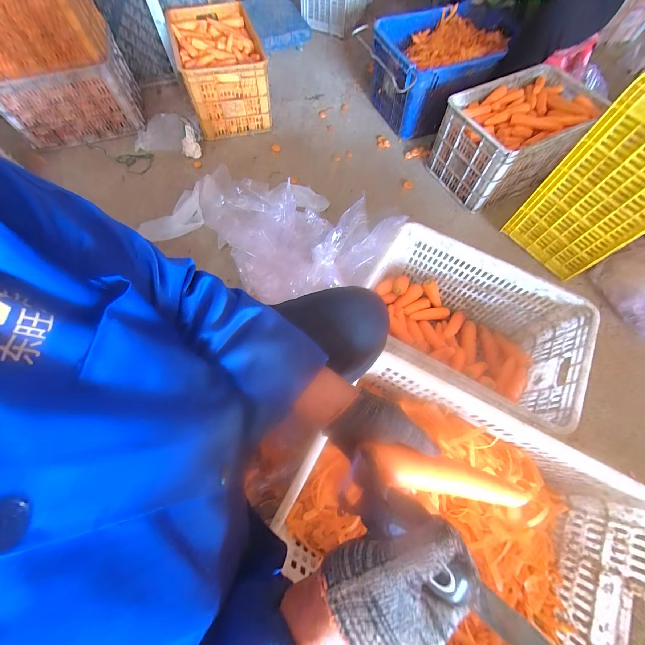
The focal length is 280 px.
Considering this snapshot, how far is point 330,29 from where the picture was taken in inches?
57.27

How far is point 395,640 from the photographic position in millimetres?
199

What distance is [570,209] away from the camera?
86.9 centimetres

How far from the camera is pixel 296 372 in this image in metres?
0.33

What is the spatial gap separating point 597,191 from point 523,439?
770mm

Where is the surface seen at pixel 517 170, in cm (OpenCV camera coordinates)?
(71.9, -55.9, 101.7)

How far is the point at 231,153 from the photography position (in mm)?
1277

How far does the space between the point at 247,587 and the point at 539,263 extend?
4.204ft

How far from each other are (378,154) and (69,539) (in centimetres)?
148.7

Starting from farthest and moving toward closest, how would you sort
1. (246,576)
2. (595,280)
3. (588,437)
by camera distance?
(595,280), (588,437), (246,576)

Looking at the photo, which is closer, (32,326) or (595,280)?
(32,326)

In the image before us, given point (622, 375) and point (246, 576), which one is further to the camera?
point (622, 375)

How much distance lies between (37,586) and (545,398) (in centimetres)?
86.2

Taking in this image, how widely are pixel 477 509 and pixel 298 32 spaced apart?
2.03 meters

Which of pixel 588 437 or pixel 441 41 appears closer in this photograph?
pixel 588 437

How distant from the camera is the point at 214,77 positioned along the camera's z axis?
3.505ft

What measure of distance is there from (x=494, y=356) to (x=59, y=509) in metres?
0.97

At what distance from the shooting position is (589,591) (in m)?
0.53

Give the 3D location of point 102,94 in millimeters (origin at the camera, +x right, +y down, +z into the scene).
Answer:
(-947, -985, 1189)

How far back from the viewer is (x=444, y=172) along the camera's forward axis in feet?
3.77

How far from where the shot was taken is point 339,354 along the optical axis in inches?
15.99

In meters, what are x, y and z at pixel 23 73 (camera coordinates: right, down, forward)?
(-1.159, -0.966, 1.070)

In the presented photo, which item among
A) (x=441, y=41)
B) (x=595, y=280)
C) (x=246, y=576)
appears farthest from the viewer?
(x=441, y=41)
